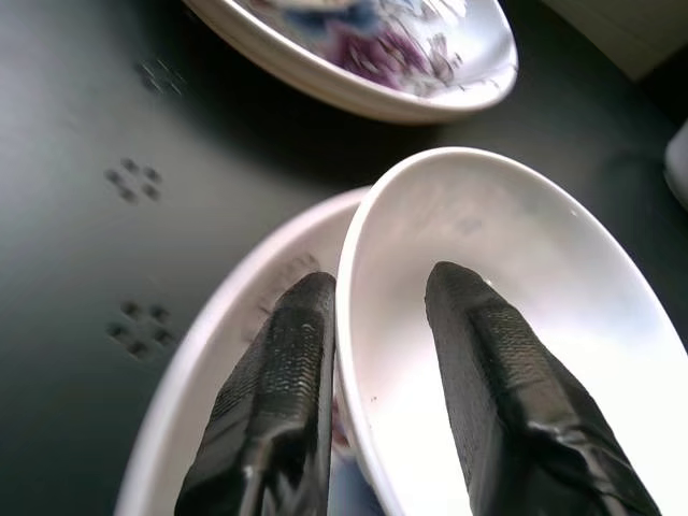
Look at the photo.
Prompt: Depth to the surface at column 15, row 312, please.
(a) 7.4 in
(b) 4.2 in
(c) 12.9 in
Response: (b)

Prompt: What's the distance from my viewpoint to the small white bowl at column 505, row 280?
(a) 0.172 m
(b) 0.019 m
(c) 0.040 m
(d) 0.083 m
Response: (a)

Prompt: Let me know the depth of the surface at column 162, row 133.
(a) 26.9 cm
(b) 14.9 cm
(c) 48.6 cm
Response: (b)

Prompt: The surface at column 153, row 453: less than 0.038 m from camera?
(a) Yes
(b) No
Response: (b)

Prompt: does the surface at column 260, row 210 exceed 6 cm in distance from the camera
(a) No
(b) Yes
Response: (b)

